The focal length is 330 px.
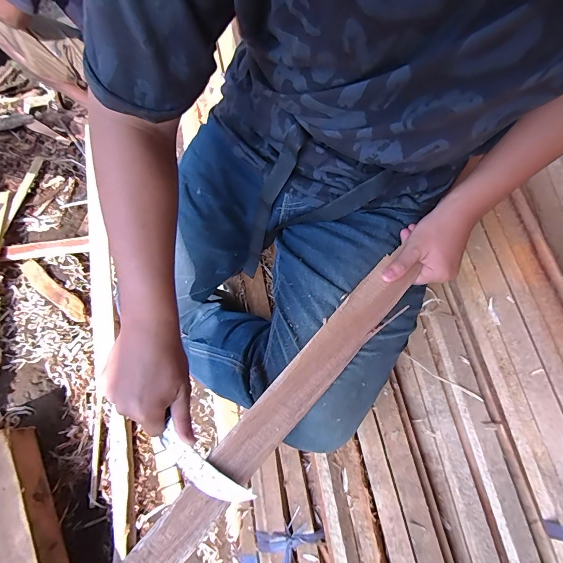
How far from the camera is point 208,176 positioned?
1.553ft

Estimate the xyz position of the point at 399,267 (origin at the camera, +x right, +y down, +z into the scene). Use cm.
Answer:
(14.1, -1.6, 39.6)

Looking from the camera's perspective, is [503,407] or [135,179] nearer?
[135,179]

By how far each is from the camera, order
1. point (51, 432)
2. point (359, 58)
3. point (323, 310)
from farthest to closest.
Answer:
point (51, 432) → point (323, 310) → point (359, 58)

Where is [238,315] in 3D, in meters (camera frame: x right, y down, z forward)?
(-0.078, 0.062, 0.608)

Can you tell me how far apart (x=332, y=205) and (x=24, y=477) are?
3.061ft

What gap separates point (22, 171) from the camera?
117.4 cm

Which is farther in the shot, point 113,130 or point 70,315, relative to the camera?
point 70,315

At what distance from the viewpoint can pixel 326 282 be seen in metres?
0.404

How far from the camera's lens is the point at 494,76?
23.0cm

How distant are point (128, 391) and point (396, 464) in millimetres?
351

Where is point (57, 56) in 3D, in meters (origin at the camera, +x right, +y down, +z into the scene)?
(-0.685, -0.687, 1.014)

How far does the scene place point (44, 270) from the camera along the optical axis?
101.9 centimetres

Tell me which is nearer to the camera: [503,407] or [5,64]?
[503,407]

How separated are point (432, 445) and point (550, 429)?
0.145 metres

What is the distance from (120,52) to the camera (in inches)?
9.78

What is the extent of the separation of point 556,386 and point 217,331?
49.4 centimetres

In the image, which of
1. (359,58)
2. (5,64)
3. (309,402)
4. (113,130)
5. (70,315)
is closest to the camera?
(359,58)

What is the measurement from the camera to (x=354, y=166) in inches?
14.62

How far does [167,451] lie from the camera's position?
0.878 metres

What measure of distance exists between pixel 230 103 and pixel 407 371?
468 millimetres

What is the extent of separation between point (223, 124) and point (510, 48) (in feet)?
1.088

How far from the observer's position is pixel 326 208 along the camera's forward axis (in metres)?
0.400
